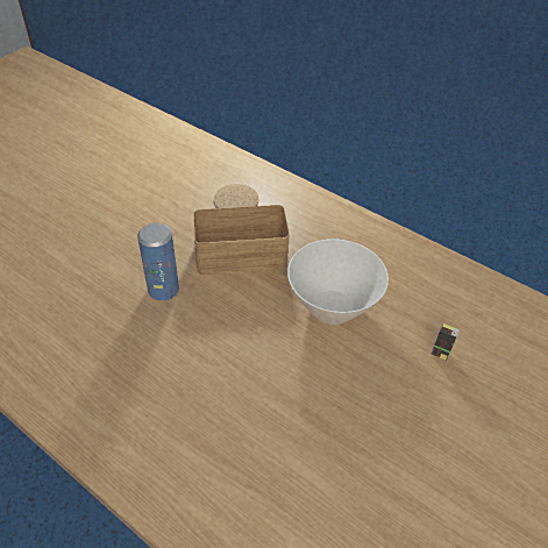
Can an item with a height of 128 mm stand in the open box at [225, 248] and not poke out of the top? No.
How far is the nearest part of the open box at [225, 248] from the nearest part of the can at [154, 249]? 43 mm.
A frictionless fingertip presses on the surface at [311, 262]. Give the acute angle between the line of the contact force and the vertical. 64 degrees.
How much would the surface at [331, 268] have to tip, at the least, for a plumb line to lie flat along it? 29 degrees.
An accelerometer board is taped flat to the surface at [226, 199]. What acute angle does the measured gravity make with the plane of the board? 90 degrees.
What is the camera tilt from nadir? 43 degrees.
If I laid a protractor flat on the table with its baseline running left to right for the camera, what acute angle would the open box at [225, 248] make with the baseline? 7 degrees.
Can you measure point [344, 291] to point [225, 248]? 214 mm.
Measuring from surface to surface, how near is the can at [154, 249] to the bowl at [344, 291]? 181 mm.
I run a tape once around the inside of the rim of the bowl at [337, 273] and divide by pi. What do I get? 152 mm.
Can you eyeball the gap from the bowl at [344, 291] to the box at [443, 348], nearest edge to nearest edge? 97 mm.
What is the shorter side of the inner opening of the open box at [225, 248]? 82 mm.
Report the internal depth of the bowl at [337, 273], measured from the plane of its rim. 80 mm.
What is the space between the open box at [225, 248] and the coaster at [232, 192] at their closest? 66 mm.
